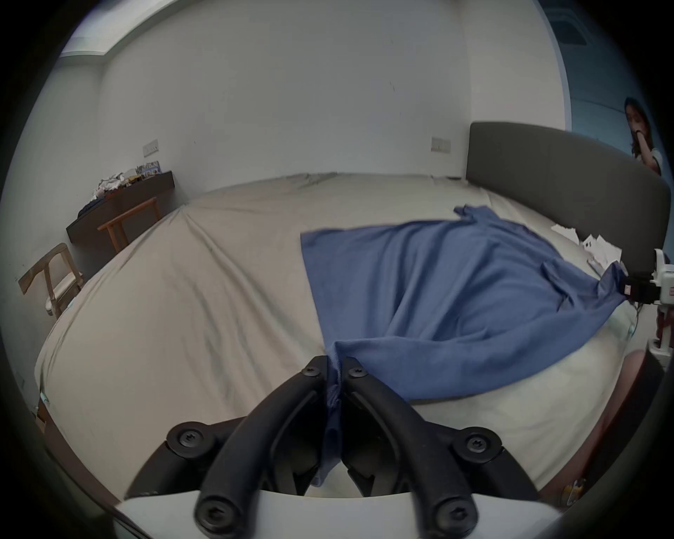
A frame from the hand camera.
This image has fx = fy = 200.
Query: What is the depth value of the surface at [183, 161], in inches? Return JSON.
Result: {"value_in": 40}
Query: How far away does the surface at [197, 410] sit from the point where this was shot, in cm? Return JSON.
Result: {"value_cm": 13}
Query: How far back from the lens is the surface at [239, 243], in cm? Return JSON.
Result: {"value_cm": 41}
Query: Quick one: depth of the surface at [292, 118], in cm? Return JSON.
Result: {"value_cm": 100}
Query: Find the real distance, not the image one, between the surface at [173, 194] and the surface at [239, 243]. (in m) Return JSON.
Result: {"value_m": 1.37}
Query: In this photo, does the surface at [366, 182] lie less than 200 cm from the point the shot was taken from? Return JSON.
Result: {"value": true}
